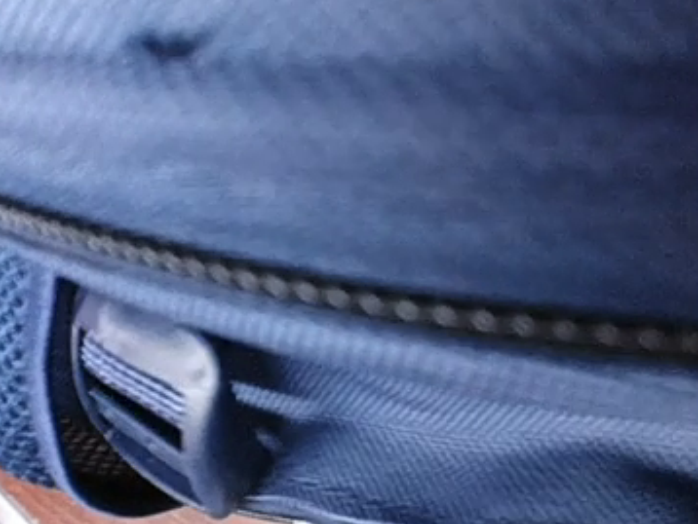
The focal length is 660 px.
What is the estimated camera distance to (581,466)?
0.205 feet

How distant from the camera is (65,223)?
2.89 inches

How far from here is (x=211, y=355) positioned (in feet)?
0.243

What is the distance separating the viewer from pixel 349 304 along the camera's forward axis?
61mm
